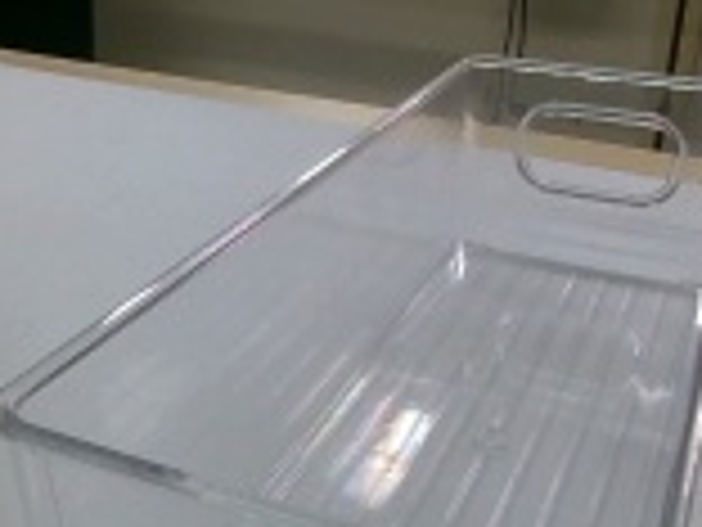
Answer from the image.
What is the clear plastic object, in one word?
bin
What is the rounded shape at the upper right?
a cut-out handle
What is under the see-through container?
a pale tabletop
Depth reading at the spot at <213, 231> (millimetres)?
roughly 388 mm
